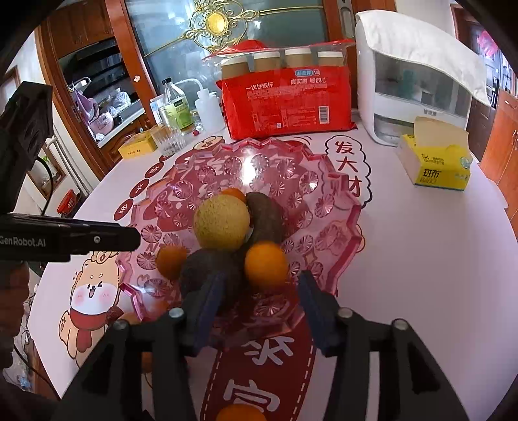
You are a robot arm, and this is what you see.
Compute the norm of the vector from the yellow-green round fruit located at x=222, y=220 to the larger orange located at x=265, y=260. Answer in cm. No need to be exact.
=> Best guess: 6 cm.
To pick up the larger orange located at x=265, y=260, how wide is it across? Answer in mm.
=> I'd estimate 38 mm.
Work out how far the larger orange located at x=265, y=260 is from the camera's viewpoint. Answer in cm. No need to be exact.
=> It's 16 cm away.
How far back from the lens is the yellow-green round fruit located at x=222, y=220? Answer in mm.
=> It's 184 mm away.
